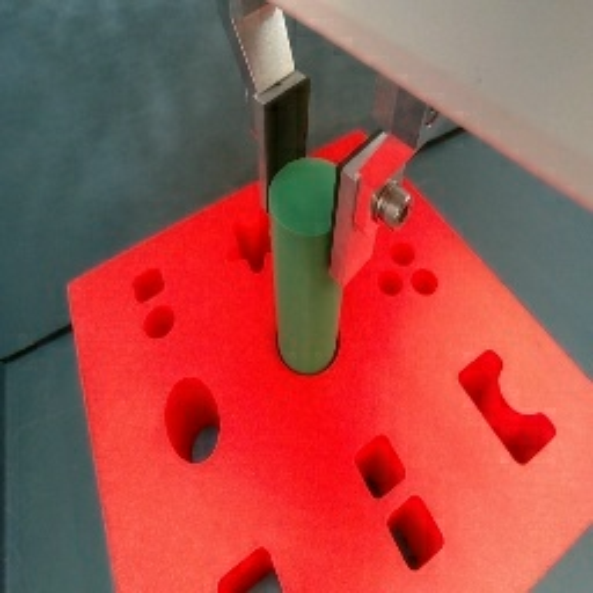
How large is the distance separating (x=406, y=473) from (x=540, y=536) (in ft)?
0.18

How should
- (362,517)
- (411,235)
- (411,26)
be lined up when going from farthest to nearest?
1. (411,235)
2. (362,517)
3. (411,26)

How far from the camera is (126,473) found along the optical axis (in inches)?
6.83

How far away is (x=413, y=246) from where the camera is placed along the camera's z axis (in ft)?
0.75

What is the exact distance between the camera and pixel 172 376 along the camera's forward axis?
0.645 feet

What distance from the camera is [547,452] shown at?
0.17 metres

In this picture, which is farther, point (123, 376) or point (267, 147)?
point (123, 376)

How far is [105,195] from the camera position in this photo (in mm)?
265

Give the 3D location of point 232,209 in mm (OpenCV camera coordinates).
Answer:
(-40, -47, 255)

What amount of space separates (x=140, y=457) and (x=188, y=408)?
3.9 centimetres

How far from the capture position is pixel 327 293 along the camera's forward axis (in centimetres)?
15.2

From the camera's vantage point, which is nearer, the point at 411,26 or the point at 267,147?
the point at 411,26

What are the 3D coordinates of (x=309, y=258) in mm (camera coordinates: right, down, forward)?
(7, -11, 136)

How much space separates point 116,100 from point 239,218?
0.372ft

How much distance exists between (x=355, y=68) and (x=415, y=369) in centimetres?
21.7

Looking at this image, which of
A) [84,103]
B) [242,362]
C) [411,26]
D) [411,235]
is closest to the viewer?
[411,26]

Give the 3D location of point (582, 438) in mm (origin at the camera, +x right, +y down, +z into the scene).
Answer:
(138, 49, 169)

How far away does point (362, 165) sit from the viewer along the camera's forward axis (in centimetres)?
11.0

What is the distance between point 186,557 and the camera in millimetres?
156

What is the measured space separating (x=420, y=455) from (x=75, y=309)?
207 mm

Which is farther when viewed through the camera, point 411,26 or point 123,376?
point 123,376

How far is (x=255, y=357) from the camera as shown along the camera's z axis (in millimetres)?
199
